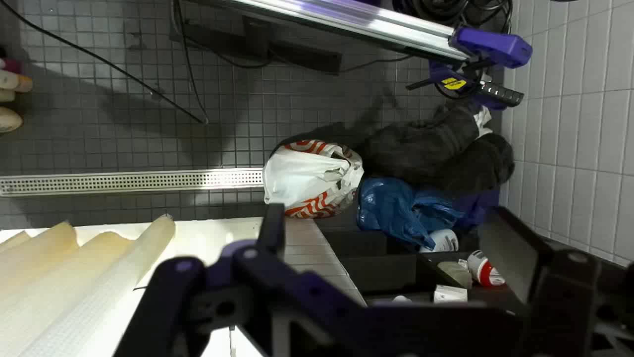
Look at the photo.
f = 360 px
What's the distance from my viewpoint to the spot at <441, 193>? 1.37 m
What's the distance from my viewpoint to the spot at <72, 100>? 1.33 m
What's the distance from my viewpoint to the spot at <101, 156>? 1.36 m
